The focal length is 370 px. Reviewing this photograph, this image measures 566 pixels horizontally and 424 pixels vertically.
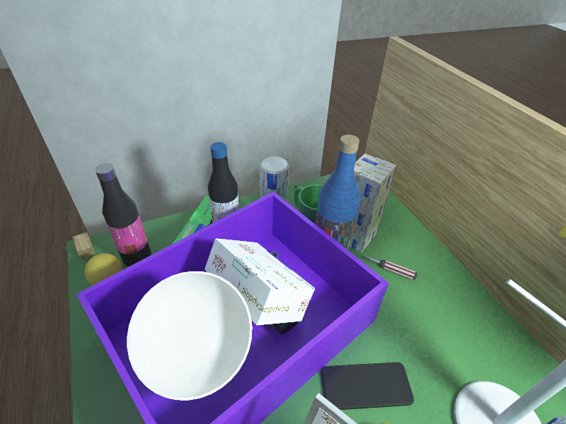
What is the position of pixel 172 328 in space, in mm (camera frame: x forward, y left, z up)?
(564, 168, -176)

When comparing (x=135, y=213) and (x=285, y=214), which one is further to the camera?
(x=285, y=214)

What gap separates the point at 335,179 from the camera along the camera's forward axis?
63.8 centimetres

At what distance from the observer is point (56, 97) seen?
2.839 feet

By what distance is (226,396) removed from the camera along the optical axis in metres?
0.590

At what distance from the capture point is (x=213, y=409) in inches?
22.68

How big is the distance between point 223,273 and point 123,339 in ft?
0.748

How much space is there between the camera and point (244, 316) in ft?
1.789

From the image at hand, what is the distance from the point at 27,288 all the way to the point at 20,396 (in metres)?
0.432

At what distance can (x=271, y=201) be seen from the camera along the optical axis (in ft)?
2.550

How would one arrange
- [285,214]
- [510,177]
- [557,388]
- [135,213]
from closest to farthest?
[557,388] → [510,177] → [135,213] → [285,214]

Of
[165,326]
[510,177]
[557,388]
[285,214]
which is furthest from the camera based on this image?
[285,214]

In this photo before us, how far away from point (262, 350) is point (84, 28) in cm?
76.1

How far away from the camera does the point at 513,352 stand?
2.174ft

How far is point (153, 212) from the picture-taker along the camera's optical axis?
1190 millimetres

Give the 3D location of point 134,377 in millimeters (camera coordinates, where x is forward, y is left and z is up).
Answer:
(607, 242, -270)

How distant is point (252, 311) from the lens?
0.536m

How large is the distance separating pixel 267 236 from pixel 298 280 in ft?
0.882

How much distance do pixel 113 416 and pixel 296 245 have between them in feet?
1.420

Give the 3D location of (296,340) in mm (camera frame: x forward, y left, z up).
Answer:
(662, -23, -229)

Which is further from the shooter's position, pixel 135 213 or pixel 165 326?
pixel 135 213

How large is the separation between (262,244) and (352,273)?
9.27 inches

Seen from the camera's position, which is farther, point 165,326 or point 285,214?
point 285,214
